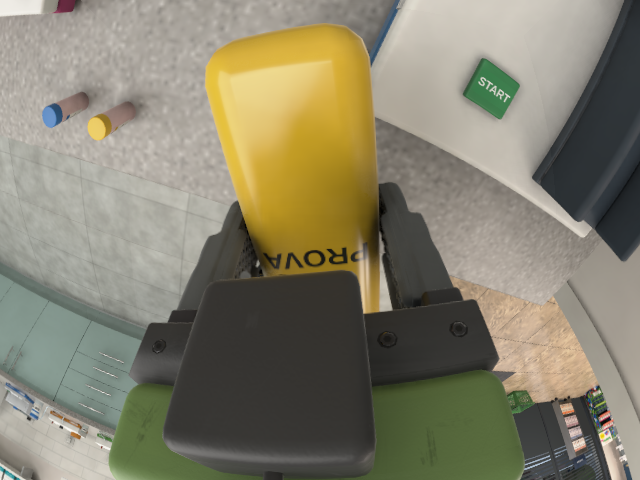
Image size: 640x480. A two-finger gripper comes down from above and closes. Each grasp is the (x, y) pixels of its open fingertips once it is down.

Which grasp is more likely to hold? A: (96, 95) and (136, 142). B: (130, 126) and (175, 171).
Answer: A

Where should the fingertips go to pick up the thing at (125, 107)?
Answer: [[108, 96], [126, 137]]

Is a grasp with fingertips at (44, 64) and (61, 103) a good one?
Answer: No

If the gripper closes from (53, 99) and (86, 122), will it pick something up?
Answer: Yes

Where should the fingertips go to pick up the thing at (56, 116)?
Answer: [[64, 86], [76, 126]]

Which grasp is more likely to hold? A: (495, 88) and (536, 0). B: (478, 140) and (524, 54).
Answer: B

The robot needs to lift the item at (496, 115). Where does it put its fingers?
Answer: [[458, 67], [518, 109]]

